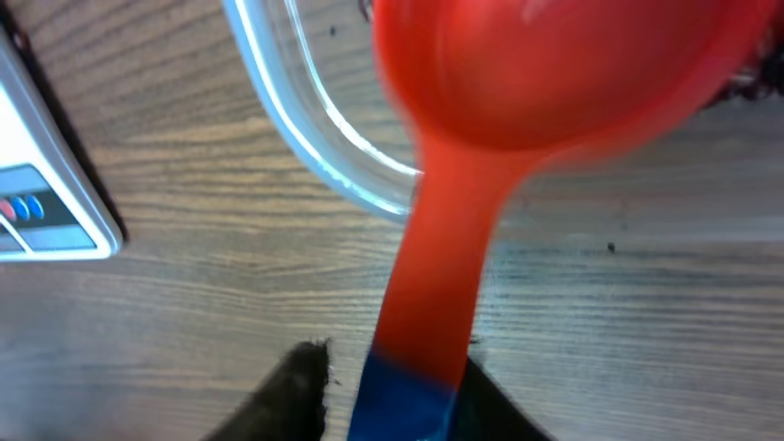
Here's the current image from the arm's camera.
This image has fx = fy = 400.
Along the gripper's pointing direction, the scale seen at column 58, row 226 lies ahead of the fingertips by thirteen centimetres.
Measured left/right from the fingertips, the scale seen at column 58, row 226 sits nineteen centimetres left.
